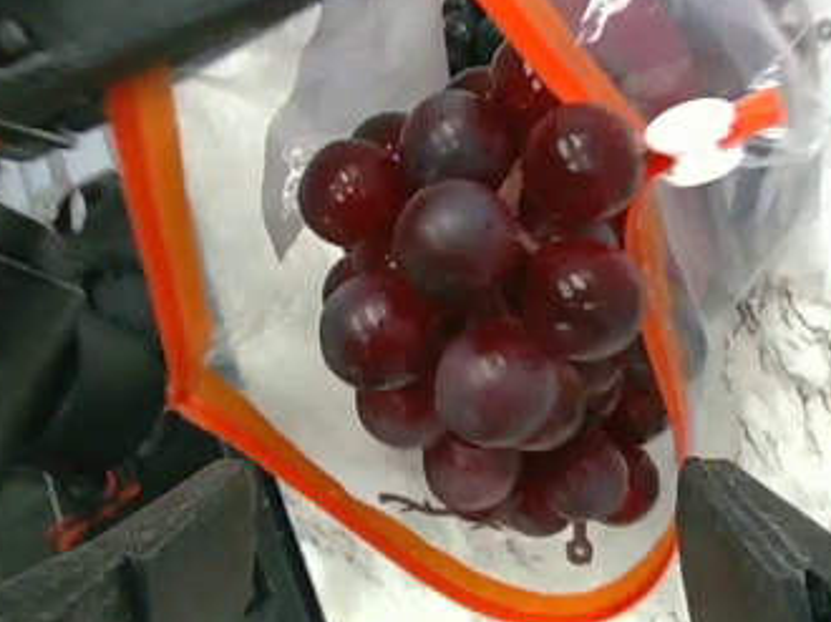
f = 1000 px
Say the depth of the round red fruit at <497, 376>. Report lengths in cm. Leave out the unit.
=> 16.3
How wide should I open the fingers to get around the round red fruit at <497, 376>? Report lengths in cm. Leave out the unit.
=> 2.1
